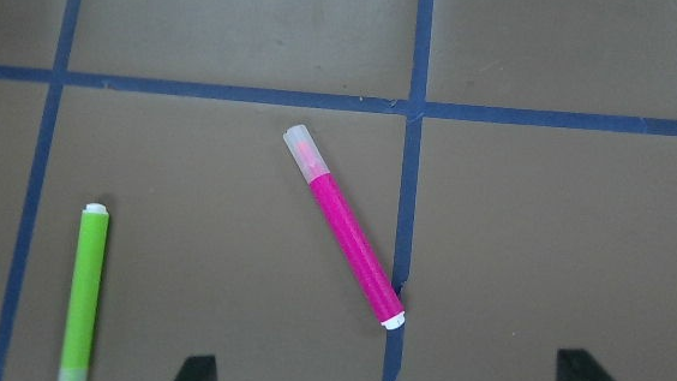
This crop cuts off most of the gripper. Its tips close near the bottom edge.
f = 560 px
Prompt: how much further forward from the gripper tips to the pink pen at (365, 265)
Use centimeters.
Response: Estimated 16.1 centimeters.

